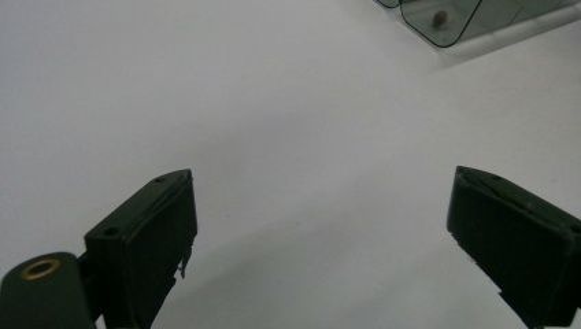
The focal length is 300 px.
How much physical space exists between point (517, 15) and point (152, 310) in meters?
0.299

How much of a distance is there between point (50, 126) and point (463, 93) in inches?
9.72

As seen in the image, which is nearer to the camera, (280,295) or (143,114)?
(280,295)

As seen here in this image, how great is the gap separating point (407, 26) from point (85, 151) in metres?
0.240

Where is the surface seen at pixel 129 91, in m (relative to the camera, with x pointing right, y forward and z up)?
(-0.095, 0.175, 0.043)

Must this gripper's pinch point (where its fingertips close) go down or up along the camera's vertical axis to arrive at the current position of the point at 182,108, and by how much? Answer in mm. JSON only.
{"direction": "up", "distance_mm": 38}

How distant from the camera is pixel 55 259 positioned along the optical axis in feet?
0.201

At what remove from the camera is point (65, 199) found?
134 millimetres

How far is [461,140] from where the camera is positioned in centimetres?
17.0

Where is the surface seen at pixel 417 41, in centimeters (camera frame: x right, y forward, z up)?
(9.8, 22.5, 9.3)

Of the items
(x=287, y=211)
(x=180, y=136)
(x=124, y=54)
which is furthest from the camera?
(x=124, y=54)

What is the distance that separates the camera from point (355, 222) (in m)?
0.137

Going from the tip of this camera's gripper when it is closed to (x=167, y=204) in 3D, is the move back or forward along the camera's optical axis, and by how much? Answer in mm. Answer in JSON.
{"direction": "back", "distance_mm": 37}

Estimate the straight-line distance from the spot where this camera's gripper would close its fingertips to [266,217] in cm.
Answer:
3.6

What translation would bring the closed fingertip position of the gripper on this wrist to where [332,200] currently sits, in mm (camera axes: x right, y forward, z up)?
(10, 30, -11)

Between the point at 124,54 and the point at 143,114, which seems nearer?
the point at 143,114

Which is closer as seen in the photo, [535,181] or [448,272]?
[448,272]

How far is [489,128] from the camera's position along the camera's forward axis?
0.582 ft

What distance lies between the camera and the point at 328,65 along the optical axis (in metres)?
0.202

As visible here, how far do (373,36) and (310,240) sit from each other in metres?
0.171

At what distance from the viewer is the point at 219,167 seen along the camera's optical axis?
0.490 ft

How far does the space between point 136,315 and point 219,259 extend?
0.200ft

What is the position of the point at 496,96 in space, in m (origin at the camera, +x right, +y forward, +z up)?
(0.137, 0.194, 0.044)

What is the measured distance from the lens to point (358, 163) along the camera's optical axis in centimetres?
15.6

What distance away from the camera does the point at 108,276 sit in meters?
0.061

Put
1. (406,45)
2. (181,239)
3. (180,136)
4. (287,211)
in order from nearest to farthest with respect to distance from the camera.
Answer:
(181,239), (287,211), (180,136), (406,45)

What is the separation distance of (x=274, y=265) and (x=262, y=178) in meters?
0.043
